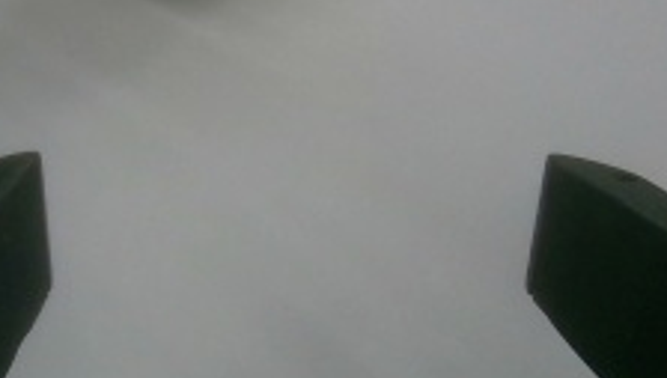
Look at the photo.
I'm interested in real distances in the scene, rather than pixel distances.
How far is pixel (501,1) to pixel (343,311)? Spell it out. Answer: seventeen centimetres
I need to know which of pixel (501,1) and pixel (144,159) is farther from the camera. Answer: pixel (501,1)
Range to pixel (233,22)? Spell it out. Answer: thirty centimetres
Given 50 centimetres, is pixel (308,233) nearer the camera than that? (yes/no) Answer: yes
In terms of distance to the camera, which is greater: pixel (230,129) or pixel (233,239)? Answer: pixel (230,129)
For this image, is pixel (343,311) less than 50 centimetres away from the camera? (yes/no) Answer: yes
Now find how far pixel (230,129) is from pixel (308,233). Spell it out. Answer: six centimetres
